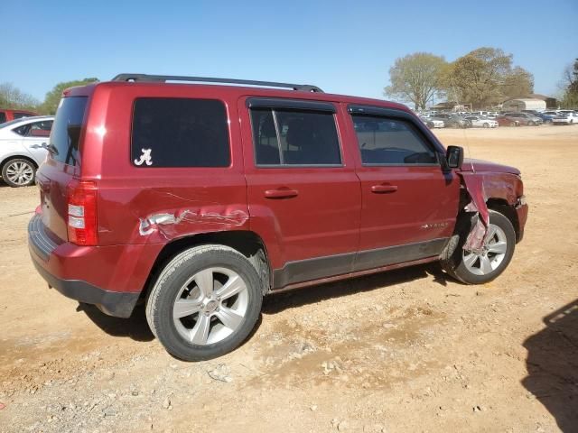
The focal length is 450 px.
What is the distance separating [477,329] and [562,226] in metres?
4.04

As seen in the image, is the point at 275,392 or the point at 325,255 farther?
the point at 325,255

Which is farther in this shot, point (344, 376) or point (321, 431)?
point (344, 376)

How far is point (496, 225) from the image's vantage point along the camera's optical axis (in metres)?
4.61

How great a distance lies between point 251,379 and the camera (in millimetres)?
3049

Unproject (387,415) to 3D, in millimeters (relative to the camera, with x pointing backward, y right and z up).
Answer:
(-2689, 588, -1183)

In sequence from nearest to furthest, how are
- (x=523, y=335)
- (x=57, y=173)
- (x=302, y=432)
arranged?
(x=302, y=432), (x=57, y=173), (x=523, y=335)

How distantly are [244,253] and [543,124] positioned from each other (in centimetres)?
5714

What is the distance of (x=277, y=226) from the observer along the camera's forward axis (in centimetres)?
332

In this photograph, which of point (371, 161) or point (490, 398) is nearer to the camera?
point (490, 398)

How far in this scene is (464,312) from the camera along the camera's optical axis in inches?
160

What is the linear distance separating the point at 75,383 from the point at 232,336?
3.50 feet

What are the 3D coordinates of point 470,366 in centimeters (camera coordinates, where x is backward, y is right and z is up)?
(-319, 128, -106)

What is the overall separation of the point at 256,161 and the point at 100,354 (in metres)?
1.82

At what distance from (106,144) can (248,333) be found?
167 cm

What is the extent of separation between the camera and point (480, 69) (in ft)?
236

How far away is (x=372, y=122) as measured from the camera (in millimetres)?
3914

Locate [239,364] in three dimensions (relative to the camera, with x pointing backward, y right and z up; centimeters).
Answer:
(-322, -35, -106)

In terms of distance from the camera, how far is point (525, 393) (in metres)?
2.89

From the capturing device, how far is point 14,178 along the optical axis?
33.3 ft

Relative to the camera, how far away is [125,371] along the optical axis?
3.12m

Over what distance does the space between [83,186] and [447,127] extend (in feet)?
166

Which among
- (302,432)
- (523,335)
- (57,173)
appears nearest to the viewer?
(302,432)
